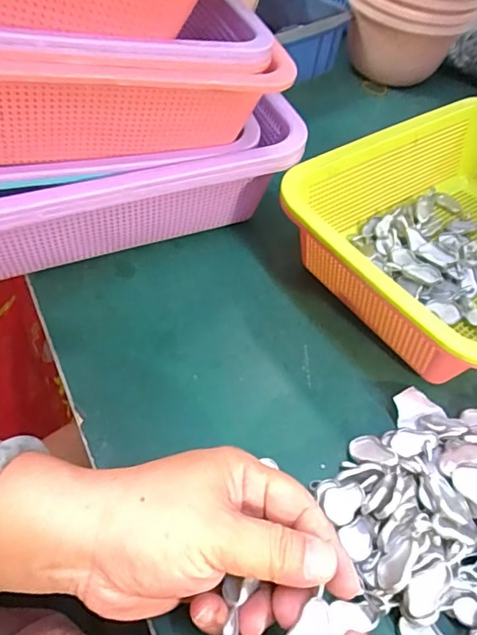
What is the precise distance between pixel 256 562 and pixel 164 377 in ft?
0.499

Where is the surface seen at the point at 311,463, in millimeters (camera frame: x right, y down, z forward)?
(44, 87, 311)

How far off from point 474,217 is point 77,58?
1.168 ft

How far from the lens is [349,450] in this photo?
31.5cm

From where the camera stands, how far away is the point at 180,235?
0.413 metres

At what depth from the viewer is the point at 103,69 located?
0.264 m

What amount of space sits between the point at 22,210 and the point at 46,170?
0.034 meters

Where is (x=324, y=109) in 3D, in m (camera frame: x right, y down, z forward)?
(0.099, -0.240, 0.579)

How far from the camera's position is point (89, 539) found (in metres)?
0.206

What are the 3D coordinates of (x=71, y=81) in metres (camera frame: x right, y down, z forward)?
(-0.088, -0.124, 0.265)

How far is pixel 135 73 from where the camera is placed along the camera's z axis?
0.897 ft

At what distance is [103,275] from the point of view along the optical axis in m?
0.390

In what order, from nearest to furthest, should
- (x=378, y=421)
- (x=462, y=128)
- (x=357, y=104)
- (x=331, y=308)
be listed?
(x=378, y=421) → (x=331, y=308) → (x=462, y=128) → (x=357, y=104)

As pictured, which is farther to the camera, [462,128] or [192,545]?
[462,128]

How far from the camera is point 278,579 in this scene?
21.5 cm

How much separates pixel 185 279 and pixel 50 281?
0.099 m

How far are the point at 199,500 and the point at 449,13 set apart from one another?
576 millimetres

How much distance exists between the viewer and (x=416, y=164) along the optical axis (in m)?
0.442

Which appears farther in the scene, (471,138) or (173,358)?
(471,138)

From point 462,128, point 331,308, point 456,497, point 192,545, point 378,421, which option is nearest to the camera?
point 192,545

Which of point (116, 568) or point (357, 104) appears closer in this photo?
point (116, 568)

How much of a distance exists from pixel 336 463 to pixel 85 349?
17.7 cm

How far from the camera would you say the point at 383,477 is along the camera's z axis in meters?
0.289
